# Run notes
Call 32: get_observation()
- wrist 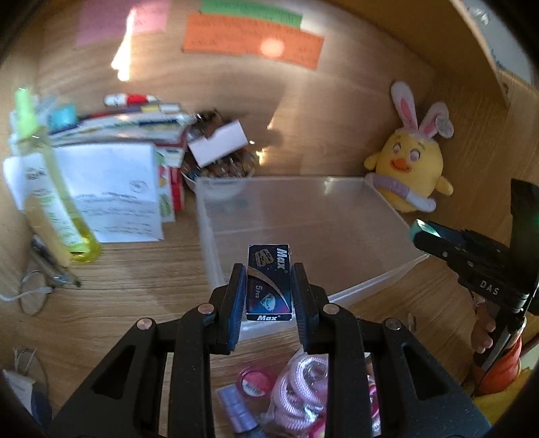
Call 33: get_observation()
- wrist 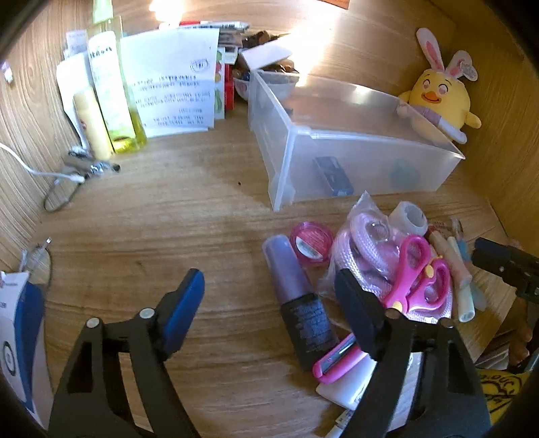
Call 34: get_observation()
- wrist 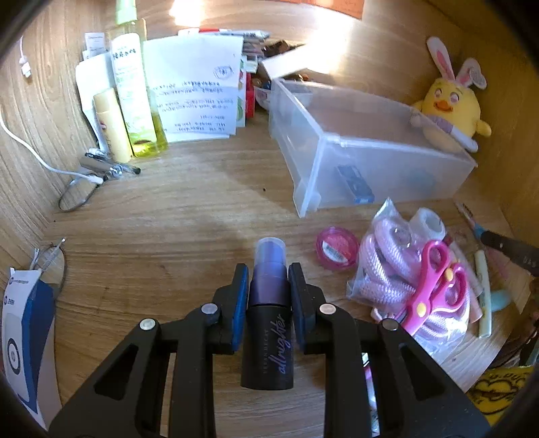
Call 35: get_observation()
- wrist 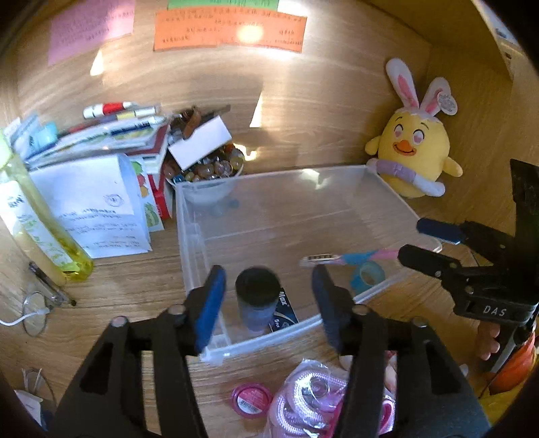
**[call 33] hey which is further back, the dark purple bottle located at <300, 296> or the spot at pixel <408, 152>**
the spot at pixel <408, 152>

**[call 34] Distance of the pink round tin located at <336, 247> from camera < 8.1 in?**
yes

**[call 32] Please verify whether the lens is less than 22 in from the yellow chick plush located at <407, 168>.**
yes

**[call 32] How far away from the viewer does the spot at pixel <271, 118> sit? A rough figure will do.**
about 12 in

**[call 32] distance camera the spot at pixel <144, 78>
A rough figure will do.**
about 8 in

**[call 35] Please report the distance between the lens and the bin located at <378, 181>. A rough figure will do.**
about 10 in

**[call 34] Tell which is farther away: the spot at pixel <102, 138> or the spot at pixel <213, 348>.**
the spot at pixel <102, 138>

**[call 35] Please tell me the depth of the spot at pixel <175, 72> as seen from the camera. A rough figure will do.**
about 8 in

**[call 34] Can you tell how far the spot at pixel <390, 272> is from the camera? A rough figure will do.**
about 5 in

